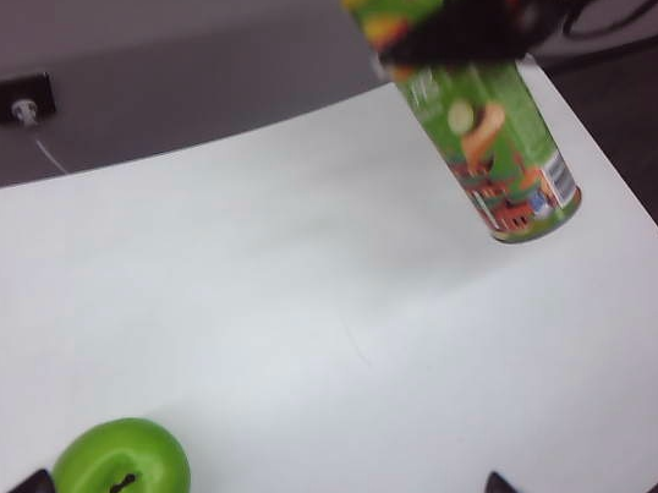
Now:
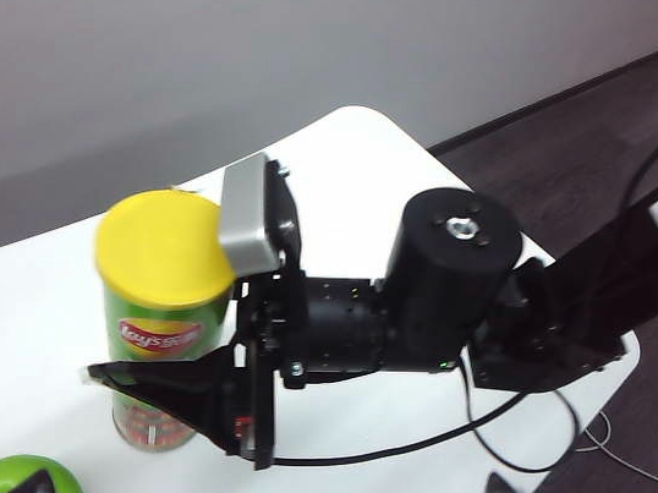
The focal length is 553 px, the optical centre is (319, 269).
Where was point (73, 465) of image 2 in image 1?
[173, 418]
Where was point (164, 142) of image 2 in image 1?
[267, 32]
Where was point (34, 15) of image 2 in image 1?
out of view
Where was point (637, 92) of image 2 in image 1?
out of view
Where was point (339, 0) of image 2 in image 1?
out of view
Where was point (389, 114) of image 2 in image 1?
hidden
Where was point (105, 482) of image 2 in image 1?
[201, 440]
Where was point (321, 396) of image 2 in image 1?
[417, 386]
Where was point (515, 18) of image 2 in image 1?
out of view
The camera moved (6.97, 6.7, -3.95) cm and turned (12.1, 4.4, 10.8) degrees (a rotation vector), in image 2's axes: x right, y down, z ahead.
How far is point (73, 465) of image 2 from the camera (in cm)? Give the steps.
Match in image 1: (173, 418)
Lens distortion: small
With the camera's turn undone = (173, 418) rotated by (-12.1, -4.4, -10.8) degrees = (157, 591)
Parallax in y = 591 - 465 = 126 px
Pixels from centre = 591 - 269 = 322 px
Depth = (focal length * move down - pixels from centre * move ahead) / parallax = (553 * 6.7 - 322 * (-3.95)) / 126 = (3705.1 - (-1271.9)) / 126 = 4977 / 126 = 39.5 cm
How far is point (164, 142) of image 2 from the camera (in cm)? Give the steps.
Match in image 1: (267, 32)
Lens distortion: small
With the camera's turn undone = (267, 32) rotated by (-12.1, -4.4, -10.8) degrees = (198, 175)
Parallax in x = 198 - 164 = 34 px
Pixels from centre = 198 - 319 = -121 px
Depth = (focal length * move right - pixels from centre * move ahead) / parallax = (553 * 6.97 - (-121) * (-3.95)) / 34 = (3854.41 - 477.95) / 34 = 3376.46 / 34 = 99.3 cm
